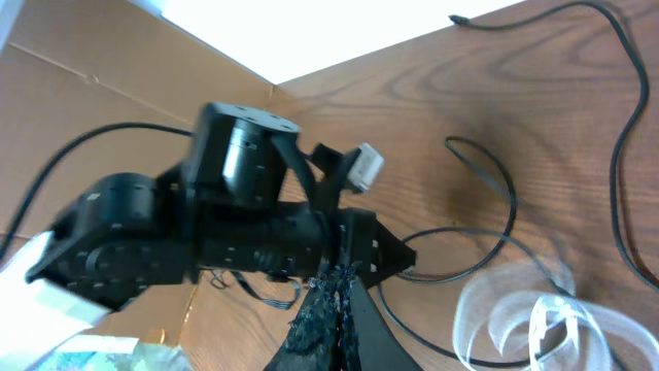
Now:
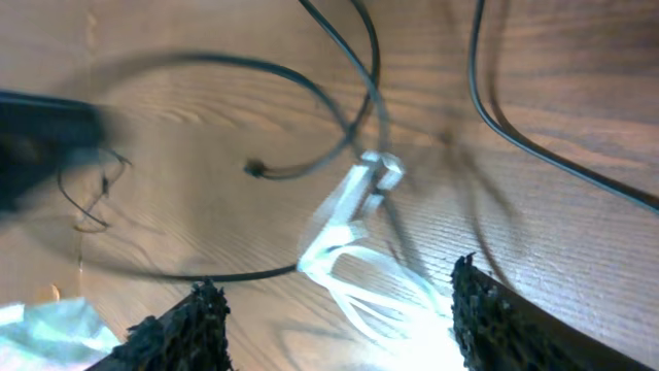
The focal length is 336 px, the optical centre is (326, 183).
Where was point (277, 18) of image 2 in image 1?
[425, 153]
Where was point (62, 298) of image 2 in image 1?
[164, 342]
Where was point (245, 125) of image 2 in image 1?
[384, 226]
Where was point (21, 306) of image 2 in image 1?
[135, 340]
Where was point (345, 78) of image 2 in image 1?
[483, 207]
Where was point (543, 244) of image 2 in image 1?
out of view
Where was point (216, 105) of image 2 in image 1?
[358, 207]
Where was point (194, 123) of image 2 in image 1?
hidden
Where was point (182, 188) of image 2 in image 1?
hidden
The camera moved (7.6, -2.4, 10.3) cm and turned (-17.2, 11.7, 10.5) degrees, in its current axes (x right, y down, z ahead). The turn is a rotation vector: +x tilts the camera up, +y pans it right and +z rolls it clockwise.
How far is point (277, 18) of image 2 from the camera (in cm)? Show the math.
In image 1: (425, 153)
Lens distortion: small
Corrected for the turn = (425, 153) rotated by (17.2, -11.7, -10.5) degrees = (342, 36)
Disparity in x = 342 - 277 = 65 px
Pixels from centre = 342 - 326 = 16 px
Depth = (focal length * move right - pixels from centre * move ahead) / disparity = (336 * 7.6 - 16 * 10.3) / 65 = (2553.6 - 164.8) / 65 = 2388.8 / 65 = 36.8 cm
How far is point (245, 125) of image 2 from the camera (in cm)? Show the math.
In image 1: (384, 226)
Lens distortion: small
Corrected for the turn = (384, 226) rotated by (17.2, -11.7, -10.5) degrees = (312, 120)
Disparity in x = 312 - 245 = 67 px
Pixels from centre = 312 - 326 = -14 px
Depth = (focal length * move right - pixels from centre * move ahead) / disparity = (336 * 7.6 - (-14) * 10.3) / 67 = (2553.6 - (-144.2)) / 67 = 2697.8 / 67 = 40.3 cm
